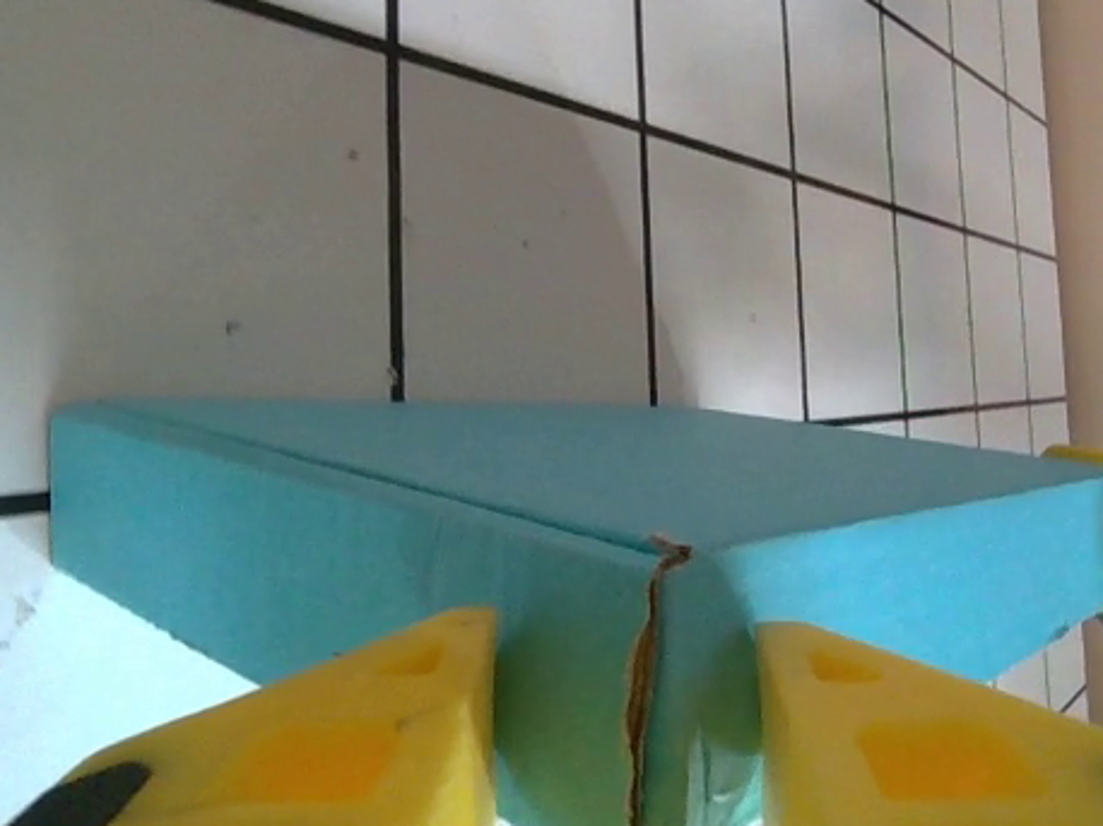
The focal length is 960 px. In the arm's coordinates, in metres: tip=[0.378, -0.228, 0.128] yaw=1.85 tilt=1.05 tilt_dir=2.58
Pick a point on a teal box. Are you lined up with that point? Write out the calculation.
Teal box: at (282, 531)
Going straight down, the gripper lands at: (621, 665)
Error right in the picture ≈ -0.005 m
Error up in the picture ≈ 0.011 m
Picture right, in the arm's axes = (cos(yaw), sin(yaw)) = (cos(1.85), sin(1.85)) = (-0.276, 0.961)
Picture up, in the arm's axes = (-sin(yaw), cos(yaw)) = (-0.961, -0.276)
Move = error right × picture right + error up × picture up = -0.005 × (-0.276, 0.961) + 0.011 × (-0.961, -0.276) = (-0.009, -0.008) m
New position = tip + move = (0.378, -0.228) + (-0.009, -0.008) = (0.369, -0.236) m
Distance to move = √((-0.009)² + (-0.008)²) = 0.012 m
Lined up (within 0.02 m)? 0.012 < 0.02, so yes
